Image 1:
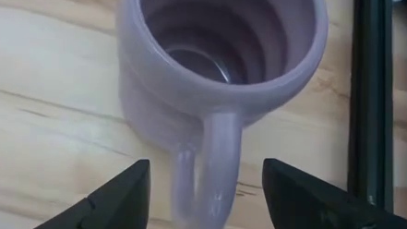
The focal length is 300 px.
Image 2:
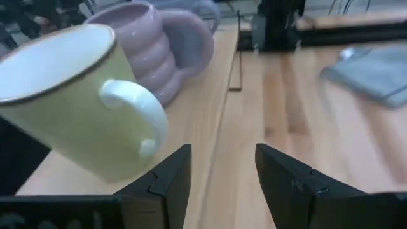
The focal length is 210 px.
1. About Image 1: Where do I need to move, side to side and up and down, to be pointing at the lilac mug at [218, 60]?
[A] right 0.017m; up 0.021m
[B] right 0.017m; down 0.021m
[A] right 0.017m; up 0.021m
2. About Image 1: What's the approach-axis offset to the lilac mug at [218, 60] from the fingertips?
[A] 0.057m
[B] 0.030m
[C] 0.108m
[C] 0.108m
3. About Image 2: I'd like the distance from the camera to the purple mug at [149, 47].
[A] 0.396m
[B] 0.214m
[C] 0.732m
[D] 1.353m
[B] 0.214m
